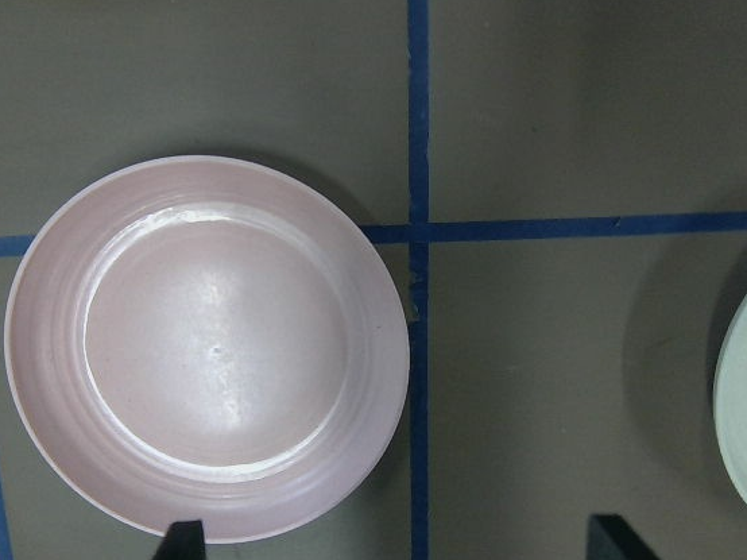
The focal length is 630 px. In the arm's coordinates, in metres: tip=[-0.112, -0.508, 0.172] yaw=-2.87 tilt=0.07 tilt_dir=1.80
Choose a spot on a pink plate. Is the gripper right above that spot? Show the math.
Pink plate: pixel (205, 366)
Spot straight below the gripper: (369, 354)
Gap right in the image ≈ -0.089 m
Gap up in the image ≈ -0.005 m
Image right, in the arm's axes = (cos(yaw), sin(yaw)) = (cos(-2.87), sin(-2.87)) = (-0.963, -0.268)
Image up, in the arm's axes = (-sin(yaw), cos(yaw)) = (0.268, -0.963)
Move = gap right × image right + gap up × image up = -0.089 × (-0.963, -0.268) + (-0.005) × (0.268, -0.963) = (0.084, 0.029) m
New position = tip + move = (-0.112, -0.508) + (0.084, 0.029) = (-0.028, -0.479) m
Distance to move = √(0.084² + 0.029²) = 0.089 m
Lined up (within 0.02 m)? 0.089 ≥ 0.02, so no
